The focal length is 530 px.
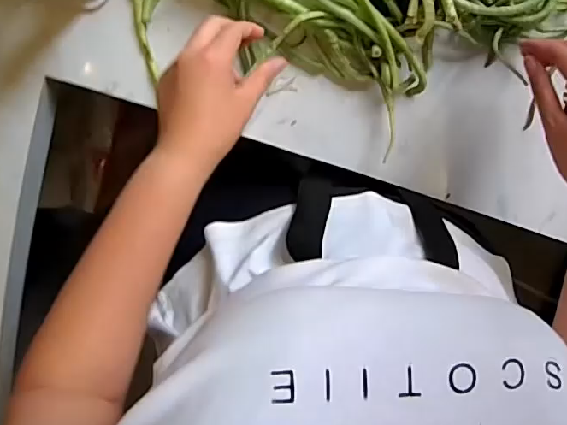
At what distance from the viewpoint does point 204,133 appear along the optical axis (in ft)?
1.298

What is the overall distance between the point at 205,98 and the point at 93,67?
0.661ft

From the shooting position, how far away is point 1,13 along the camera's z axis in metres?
0.498

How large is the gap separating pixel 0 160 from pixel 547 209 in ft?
2.109

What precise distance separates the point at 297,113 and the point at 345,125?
0.051 m

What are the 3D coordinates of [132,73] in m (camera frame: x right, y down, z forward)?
(-0.158, -0.146, 0.523)

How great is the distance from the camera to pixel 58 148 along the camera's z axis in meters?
0.964

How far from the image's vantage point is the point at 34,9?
49.8 centimetres

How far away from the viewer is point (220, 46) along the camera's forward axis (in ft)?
1.296

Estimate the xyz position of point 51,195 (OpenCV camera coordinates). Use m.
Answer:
(-0.469, -0.029, 0.991)

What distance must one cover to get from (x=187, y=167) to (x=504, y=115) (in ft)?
1.153

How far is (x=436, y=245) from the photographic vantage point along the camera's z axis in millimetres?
431

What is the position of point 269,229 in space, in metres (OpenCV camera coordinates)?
(-0.013, 0.015, 0.462)

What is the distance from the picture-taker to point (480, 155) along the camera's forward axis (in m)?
0.539

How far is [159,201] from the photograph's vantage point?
389 millimetres

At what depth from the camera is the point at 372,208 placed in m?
0.455

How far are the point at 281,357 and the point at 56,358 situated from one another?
7.96 inches
